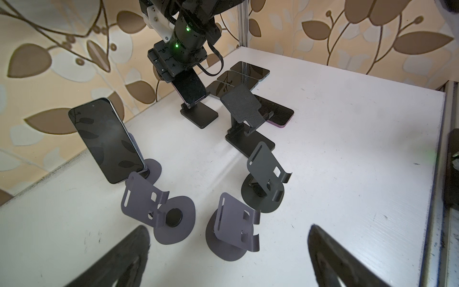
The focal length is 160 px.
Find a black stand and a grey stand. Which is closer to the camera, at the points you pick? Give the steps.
Black stand: at (201, 115), depth ≈ 48.7 cm
Grey stand: at (230, 237), depth ≈ 21.8 cm
Compare the depths: 21.8 < 48.7
Answer: grey stand
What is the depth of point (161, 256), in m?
0.278
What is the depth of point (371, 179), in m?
0.316
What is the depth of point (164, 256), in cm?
27.7
